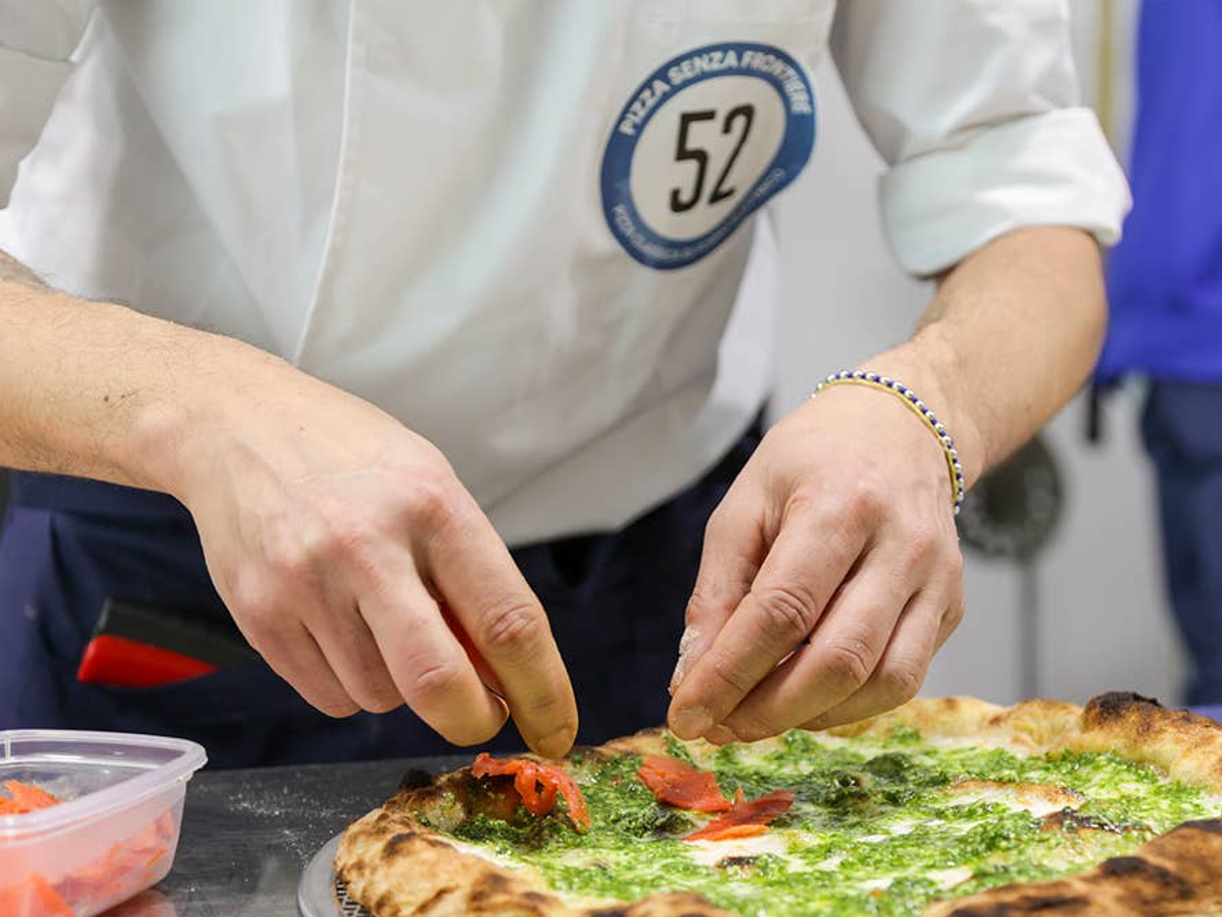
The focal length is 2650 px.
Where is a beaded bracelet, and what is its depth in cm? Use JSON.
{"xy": [915, 408], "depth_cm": 96.2}
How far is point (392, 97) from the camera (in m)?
0.980
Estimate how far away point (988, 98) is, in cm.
110.4
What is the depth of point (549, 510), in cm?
111.2
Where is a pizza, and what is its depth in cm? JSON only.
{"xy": [856, 851], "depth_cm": 89.1}
